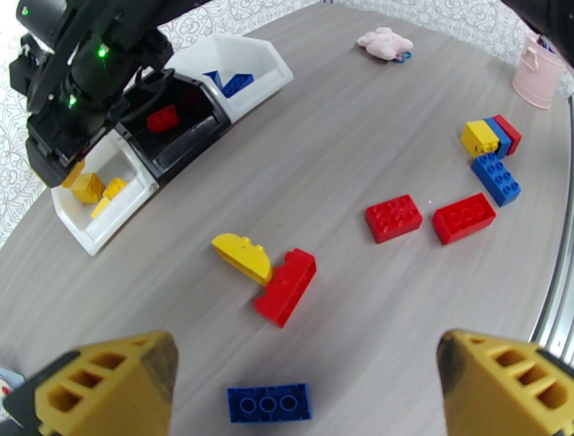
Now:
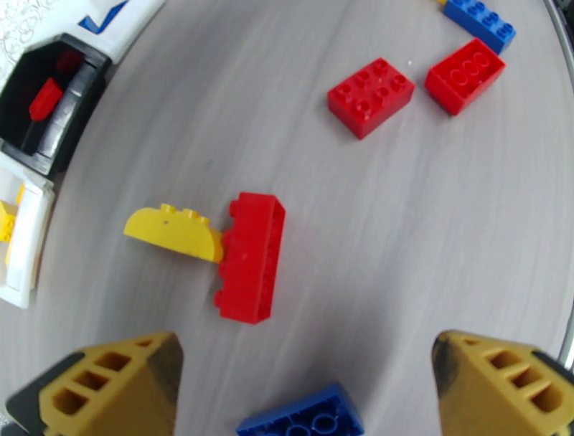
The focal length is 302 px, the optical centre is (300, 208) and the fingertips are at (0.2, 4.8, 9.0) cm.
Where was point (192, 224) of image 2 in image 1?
[259, 254]
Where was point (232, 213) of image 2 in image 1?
[285, 258]
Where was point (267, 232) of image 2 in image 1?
[302, 275]
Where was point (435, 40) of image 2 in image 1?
[455, 188]
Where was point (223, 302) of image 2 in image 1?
[261, 303]
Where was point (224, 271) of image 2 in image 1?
[269, 287]
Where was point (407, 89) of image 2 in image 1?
[417, 220]
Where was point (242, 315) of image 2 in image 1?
[270, 314]
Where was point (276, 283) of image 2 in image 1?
[295, 308]
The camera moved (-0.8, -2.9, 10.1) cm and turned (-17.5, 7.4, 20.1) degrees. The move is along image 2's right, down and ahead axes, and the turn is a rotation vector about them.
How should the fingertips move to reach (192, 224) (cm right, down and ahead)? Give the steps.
In image 1: (259, 254)
Lens distortion: small
With the camera's turn undone = (259, 254) rotated by (17.5, -7.4, -20.1) degrees = (222, 181)
Parallax in y = 181 − 224 = -43 px
Pixels from centre = 181 − 208 = -27 px
Depth = (focal length × move down − pixels from centre × move ahead) / parallax = (302 × (-2.9) − (-27) × 10.1) / (-43) = (-875.8 − (-272.7)) / (-43) = -603.1 / (-43) = 14.0 cm
Right of the camera ≈ -5.3 cm
Down from the camera ≈ 0.8 cm
From the fingertips = (right, down, depth) − fingertips = (-5.3, 0.8, 14.0) − (0.2, 4.8, 9.0) = (-5.5, -4.0, 5.0) cm
Between the fingers? no
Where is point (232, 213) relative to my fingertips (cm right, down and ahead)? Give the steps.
In image 1: (285, 258)
Lens distortion: small
With the camera's turn undone = (285, 258) rotated by (17.5, -7.4, -20.1) degrees = (248, 176)
Parallax in y = 176 − 213 = -37 px
Pixels from centre = 176 − 208 = -32 px
Depth = (focal length × move down − pixels from centre × move ahead) / parallax = (302 × (-2.9) − (-32) × 10.1) / (-37) = (-875.8 − (-323.2)) / (-37) = -552.6 / (-37) = 14.9 cm
Right of the camera ≈ -3.5 cm
Down from the camera ≈ 0.2 cm
From the fingertips = (right, down, depth) − fingertips = (-3.5, 0.2, 14.9) − (0.2, 4.8, 9.0) = (-3.7, -4.6, 5.9) cm
Between the fingers? no
